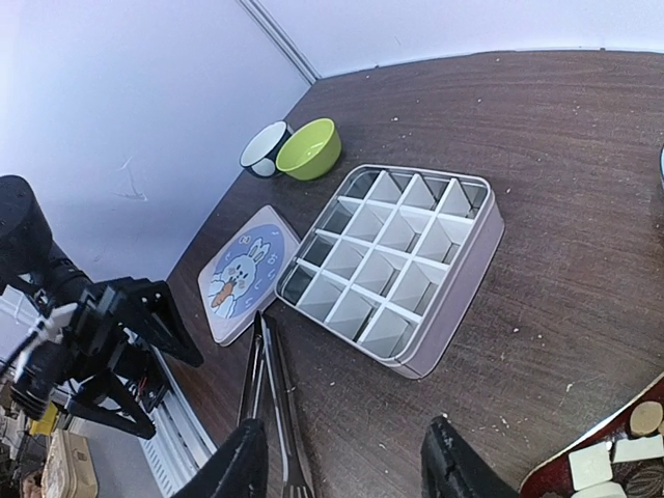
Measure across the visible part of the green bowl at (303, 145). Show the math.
Real span ≈ 9.8 cm
Edges: (289, 174), (335, 128)
Span in pixels = √((335 - 289)² + (174 - 128)²) = 65 px
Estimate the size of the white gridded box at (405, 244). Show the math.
Real span ≈ 18.8 cm
Edges: (346, 340), (450, 173)
Span in pixels = √((450 - 346)² + (340 - 173)²) = 197 px
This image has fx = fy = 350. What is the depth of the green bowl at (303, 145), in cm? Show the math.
Distance from the camera = focal length · real span / span in pixels = 350 · 9.8 / 65 = 52.8 cm
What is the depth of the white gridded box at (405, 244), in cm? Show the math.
Distance from the camera = focal length · real span / span in pixels = 350 · 18.8 / 197 = 33.4 cm
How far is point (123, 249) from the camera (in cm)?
65.9
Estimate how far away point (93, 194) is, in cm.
59.7
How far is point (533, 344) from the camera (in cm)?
24.3
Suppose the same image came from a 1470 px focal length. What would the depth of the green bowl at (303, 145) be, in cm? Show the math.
Distance from the camera = focal length · real span / span in pixels = 1470 · 9.8 / 65 = 221.6 cm
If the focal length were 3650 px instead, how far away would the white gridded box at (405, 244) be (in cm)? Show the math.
Distance from the camera = focal length · real span / span in pixels = 3650 · 18.8 / 197 = 348.3 cm
